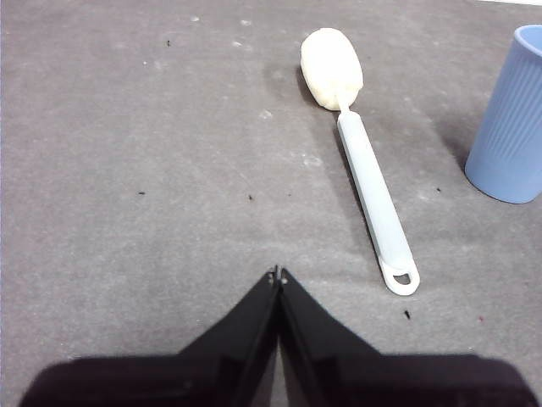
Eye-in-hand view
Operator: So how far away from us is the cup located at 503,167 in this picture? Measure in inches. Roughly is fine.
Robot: 11in.
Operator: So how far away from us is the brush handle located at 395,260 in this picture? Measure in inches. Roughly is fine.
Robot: 9in.
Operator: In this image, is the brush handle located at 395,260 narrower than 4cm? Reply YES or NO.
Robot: YES.
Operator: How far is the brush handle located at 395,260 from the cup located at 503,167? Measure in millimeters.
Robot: 114mm.
